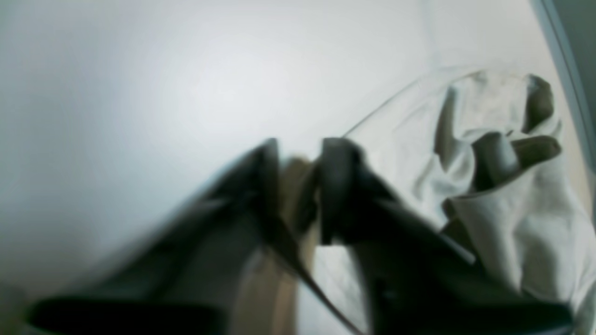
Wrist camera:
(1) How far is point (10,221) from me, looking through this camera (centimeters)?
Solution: Roughly 6.6 centimeters.
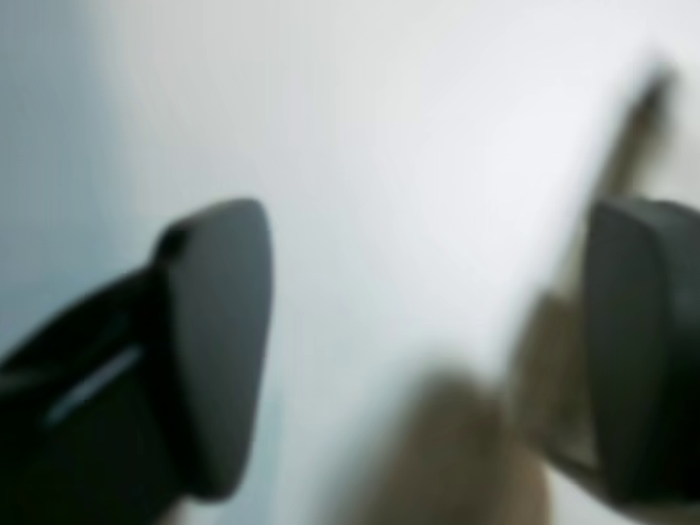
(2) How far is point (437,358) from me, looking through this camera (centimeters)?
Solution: Roughly 14.5 centimeters.
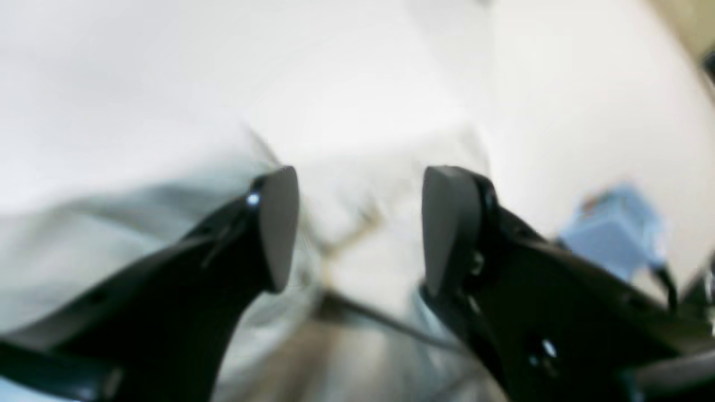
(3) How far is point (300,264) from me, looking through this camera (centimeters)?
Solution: Roughly 19.4 centimeters.
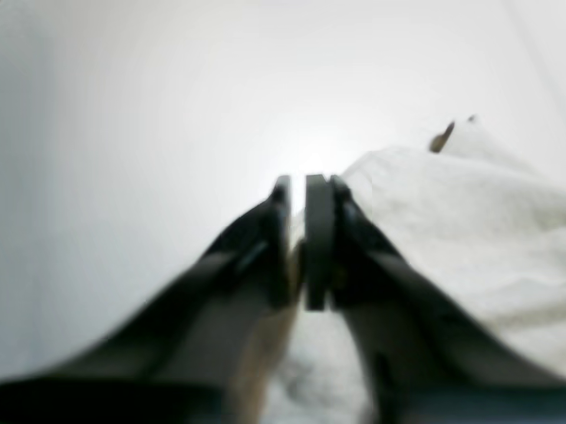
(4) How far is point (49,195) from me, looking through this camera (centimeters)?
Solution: Roughly 15.6 centimeters.
